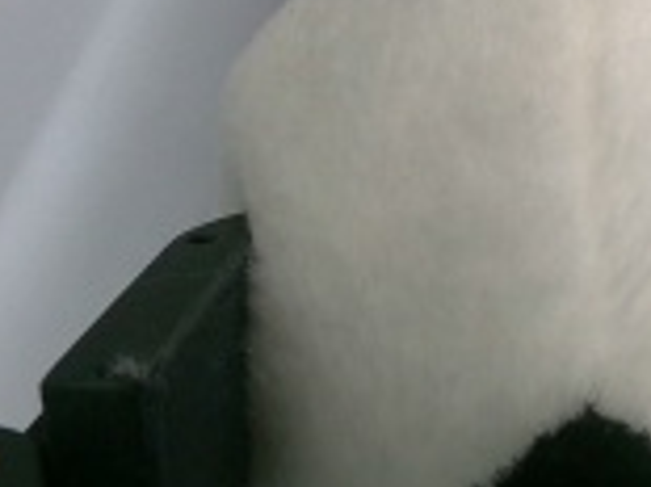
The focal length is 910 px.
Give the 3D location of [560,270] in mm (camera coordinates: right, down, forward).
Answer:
(19, 2, 74)

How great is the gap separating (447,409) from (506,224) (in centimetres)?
1.6

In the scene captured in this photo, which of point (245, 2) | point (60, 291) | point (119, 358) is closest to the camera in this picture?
point (119, 358)

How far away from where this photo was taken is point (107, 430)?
7.1cm

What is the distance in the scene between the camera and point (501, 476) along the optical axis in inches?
2.91

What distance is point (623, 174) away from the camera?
7.4cm

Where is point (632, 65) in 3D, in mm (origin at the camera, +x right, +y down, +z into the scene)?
(26, -16, 75)

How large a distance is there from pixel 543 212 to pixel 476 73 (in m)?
0.014

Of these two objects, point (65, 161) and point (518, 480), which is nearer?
point (518, 480)

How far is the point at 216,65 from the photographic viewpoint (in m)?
0.241

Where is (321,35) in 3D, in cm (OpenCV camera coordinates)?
(0.0, -2.0, 9.0)

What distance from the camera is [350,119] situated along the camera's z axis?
3.31 inches

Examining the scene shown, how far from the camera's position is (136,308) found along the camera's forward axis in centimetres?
8.1

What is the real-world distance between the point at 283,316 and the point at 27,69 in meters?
0.177

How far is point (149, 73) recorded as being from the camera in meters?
0.241

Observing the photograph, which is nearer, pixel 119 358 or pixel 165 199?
pixel 119 358

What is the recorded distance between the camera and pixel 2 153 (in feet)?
0.767

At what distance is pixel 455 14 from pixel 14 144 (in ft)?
0.572

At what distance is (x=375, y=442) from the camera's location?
8.1cm

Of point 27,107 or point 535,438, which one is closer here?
point 535,438

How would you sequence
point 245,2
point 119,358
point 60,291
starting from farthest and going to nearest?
point 245,2 → point 60,291 → point 119,358

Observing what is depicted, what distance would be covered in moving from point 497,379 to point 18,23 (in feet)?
0.684
